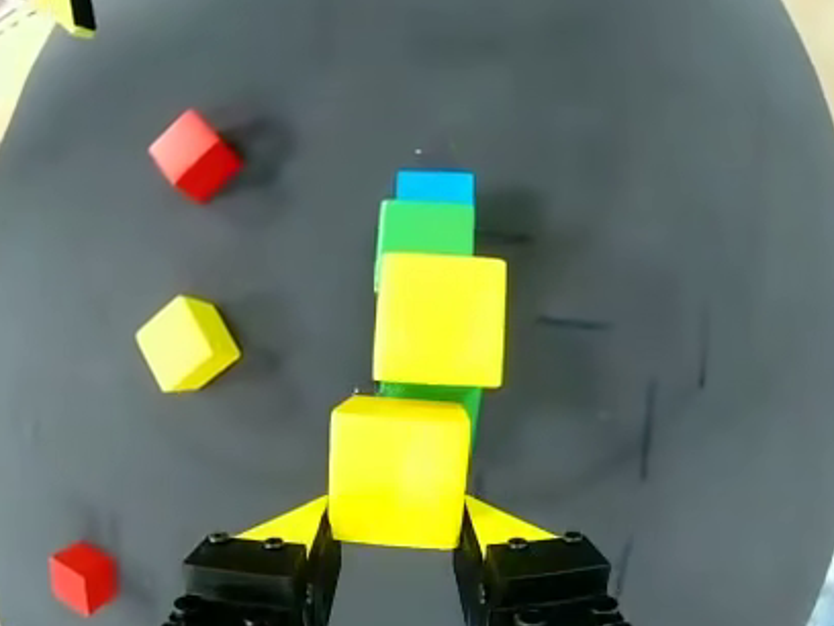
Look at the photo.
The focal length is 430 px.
With zero at the image's left edge, would a horizontal ruler reading at the red cube near (197, 160) exceed one at the green cube near (424, 228)? -> No.
A curtain is lowered over the photo from its top edge. Which of the yellow cube near (442, 303) or the red cube near (197, 160) gets covered first? -> The red cube.
To wedge a folded napkin into the gap between the red cube near (197, 160) and the green cube near (424, 228), which side of the red cube near (197, 160) should it go against, from the camera's view: left or right? -> Right.
